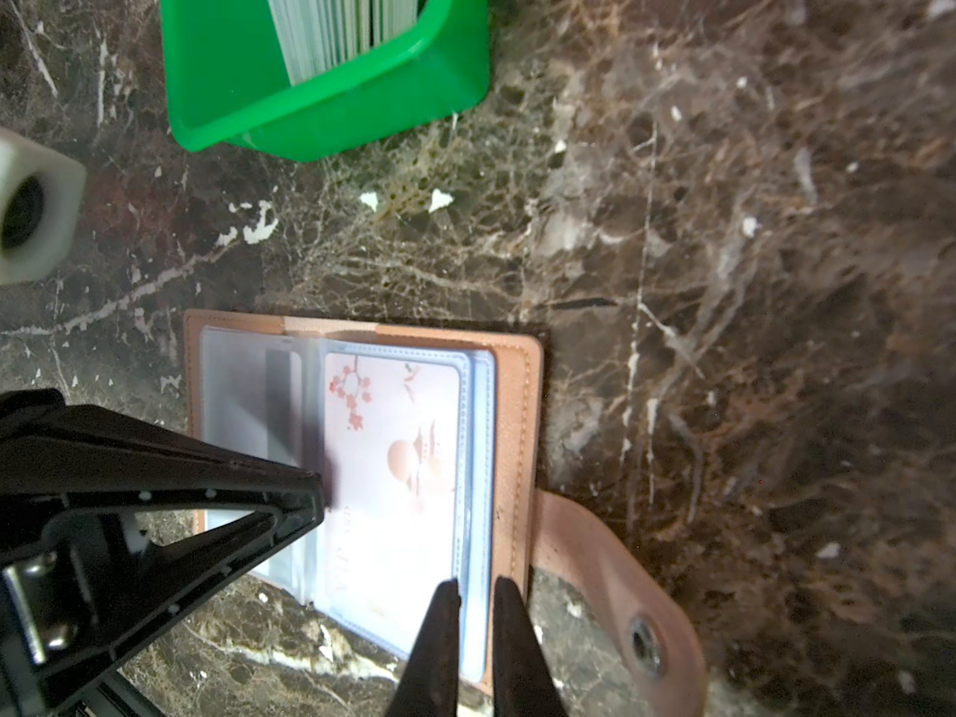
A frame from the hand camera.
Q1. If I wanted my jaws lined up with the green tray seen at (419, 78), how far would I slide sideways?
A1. Left: 1.1 centimeters

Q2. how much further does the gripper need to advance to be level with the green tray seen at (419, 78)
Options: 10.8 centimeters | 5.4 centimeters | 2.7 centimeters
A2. 5.4 centimeters

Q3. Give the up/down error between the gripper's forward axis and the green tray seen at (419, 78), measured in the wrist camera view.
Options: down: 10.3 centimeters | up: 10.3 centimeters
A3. up: 10.3 centimeters

